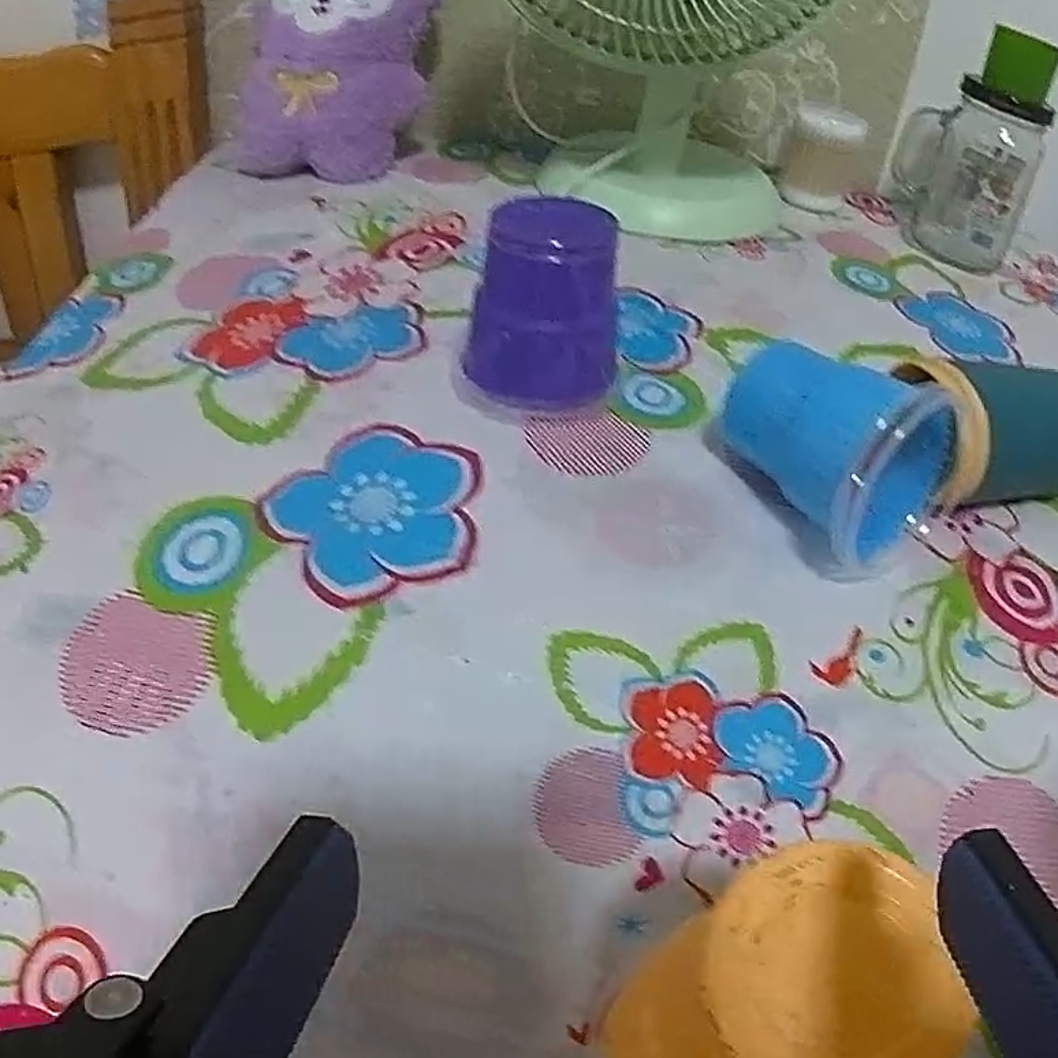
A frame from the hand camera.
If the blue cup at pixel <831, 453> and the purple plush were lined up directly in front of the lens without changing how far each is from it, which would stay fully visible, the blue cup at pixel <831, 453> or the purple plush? the blue cup
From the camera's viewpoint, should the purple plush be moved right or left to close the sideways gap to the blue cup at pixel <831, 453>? right
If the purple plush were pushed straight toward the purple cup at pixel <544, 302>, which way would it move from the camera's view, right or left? right
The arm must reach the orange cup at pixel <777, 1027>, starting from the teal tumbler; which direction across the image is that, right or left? left
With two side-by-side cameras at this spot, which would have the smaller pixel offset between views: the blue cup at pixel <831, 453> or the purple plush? the purple plush
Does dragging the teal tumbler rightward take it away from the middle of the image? yes
